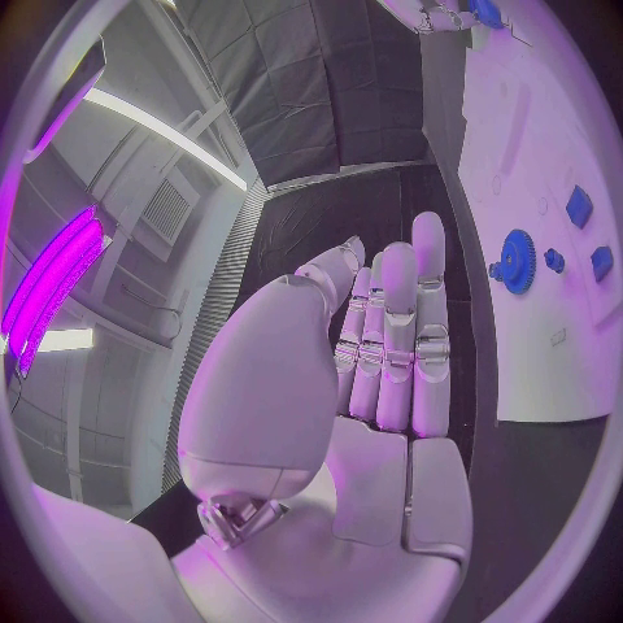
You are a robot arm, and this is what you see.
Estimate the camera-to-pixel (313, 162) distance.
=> It's about 1.121 metres away.
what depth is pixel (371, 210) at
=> 0.929 metres from the camera.
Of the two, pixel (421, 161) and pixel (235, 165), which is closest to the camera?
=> Pixel (421, 161), by the look of it.
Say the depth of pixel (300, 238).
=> Maybe 1.037 metres.
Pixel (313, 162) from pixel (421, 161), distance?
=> About 0.821 metres apart.
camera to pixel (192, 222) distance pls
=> I'd estimate 1.665 metres.
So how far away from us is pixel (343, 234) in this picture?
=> The depth is 0.937 metres.
